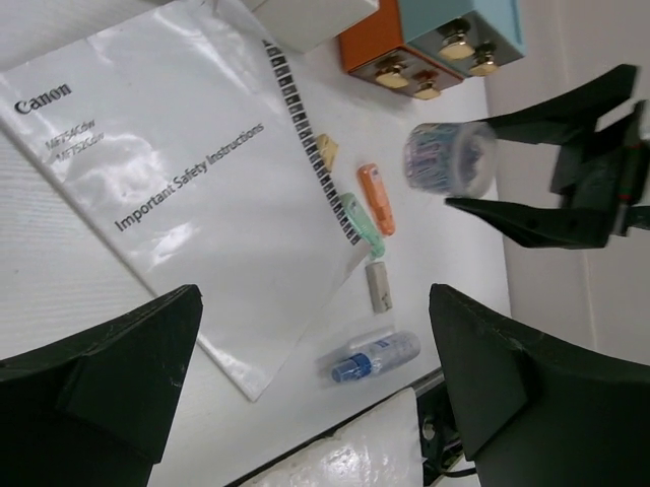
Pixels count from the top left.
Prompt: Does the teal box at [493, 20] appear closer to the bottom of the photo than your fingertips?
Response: no

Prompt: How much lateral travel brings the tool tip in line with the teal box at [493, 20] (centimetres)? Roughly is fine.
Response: right by 16

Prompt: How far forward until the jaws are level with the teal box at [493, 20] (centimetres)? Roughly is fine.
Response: 32

